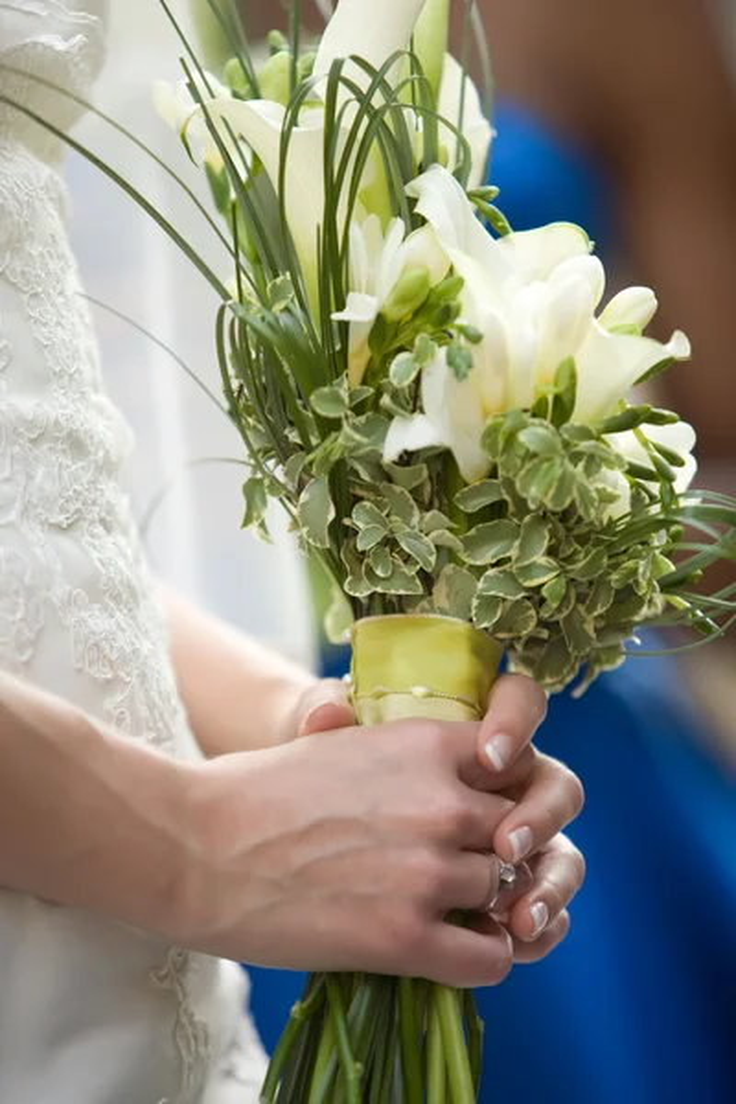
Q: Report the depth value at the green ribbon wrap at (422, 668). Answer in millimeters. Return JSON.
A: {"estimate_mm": 739}
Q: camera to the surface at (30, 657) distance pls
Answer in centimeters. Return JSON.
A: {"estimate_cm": 73.4}
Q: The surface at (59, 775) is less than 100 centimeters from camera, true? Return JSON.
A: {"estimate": true}
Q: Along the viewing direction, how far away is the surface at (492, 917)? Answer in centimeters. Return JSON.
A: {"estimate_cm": 75.9}
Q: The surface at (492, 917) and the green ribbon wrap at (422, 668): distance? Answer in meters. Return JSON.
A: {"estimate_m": 0.092}
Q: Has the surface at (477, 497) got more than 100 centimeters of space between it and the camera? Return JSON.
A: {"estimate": false}
